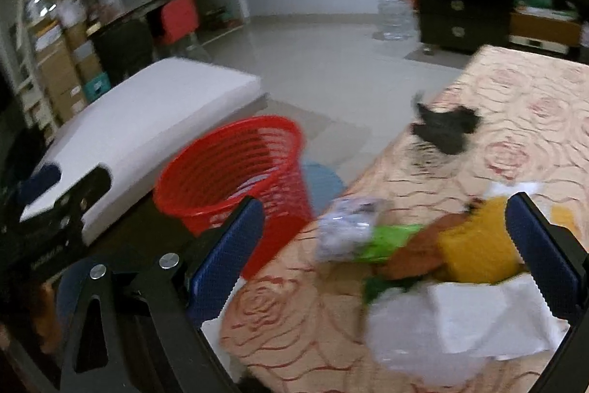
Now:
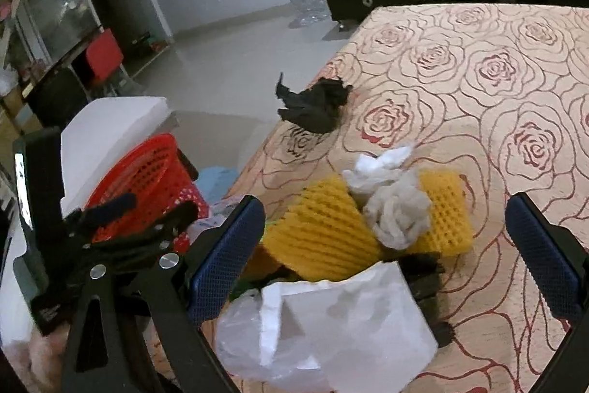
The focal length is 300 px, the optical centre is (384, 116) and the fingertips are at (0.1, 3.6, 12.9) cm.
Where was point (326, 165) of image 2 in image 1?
[455, 185]
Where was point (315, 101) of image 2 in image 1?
[451, 124]
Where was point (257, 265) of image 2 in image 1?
[396, 265]
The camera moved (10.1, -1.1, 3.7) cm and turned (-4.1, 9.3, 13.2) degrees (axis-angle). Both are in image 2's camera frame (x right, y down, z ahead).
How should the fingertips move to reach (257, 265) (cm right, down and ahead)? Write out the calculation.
Match in image 1: (396, 265)
Lens distortion: too large to triangulate
Depth by eye ~ 18.3 cm
Right of the camera ~ -9.1 cm
Down from the camera ~ 10.7 cm
From the fingertips = (right, down, depth) - fingertips = (-9.1, 10.7, 18.3) - (0.1, 3.6, 12.9) = (-9.2, 7.1, 5.4) cm
Is that point where the fingertips would close? no
